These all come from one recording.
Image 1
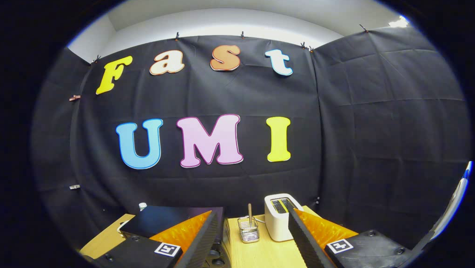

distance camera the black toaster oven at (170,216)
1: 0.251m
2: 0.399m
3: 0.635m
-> 2
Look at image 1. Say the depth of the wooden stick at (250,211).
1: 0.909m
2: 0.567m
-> 2
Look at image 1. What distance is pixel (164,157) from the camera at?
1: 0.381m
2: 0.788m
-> 2
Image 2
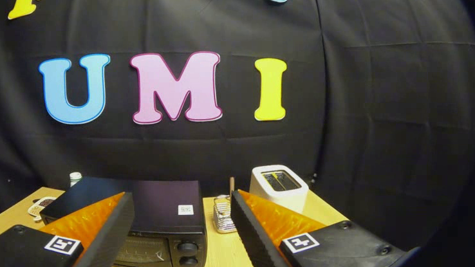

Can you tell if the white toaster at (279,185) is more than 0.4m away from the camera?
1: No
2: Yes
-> 2
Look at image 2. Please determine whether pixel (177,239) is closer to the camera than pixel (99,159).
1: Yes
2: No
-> 1
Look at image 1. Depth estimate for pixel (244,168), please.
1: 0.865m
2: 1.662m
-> 1
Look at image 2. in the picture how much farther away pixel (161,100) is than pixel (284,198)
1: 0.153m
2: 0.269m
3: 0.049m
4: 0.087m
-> 2
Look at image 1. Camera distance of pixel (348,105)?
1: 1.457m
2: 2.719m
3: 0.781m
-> 3
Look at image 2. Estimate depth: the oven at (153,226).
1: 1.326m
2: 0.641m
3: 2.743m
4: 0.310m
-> 4
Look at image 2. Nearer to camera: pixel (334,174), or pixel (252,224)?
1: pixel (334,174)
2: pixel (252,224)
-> 2
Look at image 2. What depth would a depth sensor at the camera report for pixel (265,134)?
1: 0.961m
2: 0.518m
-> 1
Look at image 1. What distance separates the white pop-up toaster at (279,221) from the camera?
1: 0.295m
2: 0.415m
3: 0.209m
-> 2
